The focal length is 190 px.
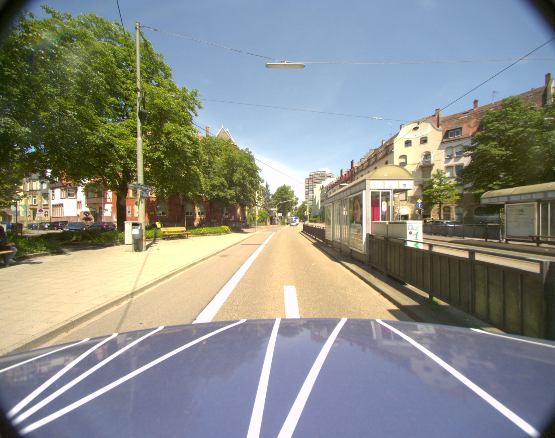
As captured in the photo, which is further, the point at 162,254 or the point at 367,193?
the point at 162,254

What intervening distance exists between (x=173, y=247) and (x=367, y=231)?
33.3 feet

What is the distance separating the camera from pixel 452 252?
30.8 feet

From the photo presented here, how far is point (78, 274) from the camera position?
5.50 metres

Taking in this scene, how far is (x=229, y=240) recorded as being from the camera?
1514cm

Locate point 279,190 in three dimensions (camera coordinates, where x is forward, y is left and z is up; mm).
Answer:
(61877, -465, 9636)

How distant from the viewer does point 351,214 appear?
6.68m

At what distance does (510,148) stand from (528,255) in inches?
686

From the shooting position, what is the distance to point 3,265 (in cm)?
537

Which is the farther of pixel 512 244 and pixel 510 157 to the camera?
pixel 510 157

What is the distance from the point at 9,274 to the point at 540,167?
97.4ft

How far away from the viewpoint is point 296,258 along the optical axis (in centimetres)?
825

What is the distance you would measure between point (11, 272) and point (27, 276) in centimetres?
78

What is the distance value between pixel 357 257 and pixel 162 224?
110 ft

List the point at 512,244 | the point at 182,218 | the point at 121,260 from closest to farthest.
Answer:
1. the point at 121,260
2. the point at 512,244
3. the point at 182,218

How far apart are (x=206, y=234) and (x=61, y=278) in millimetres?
11847

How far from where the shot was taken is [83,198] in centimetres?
4128

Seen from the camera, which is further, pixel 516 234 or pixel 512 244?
pixel 512 244

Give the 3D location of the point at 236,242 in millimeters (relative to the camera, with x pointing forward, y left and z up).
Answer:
(14307, 3099, -1539)

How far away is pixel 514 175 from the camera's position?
67.0ft

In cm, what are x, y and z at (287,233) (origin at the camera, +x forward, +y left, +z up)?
(2299, -98, -150)

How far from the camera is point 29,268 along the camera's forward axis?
19.3 feet

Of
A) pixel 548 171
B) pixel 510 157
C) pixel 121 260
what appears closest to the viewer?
pixel 121 260
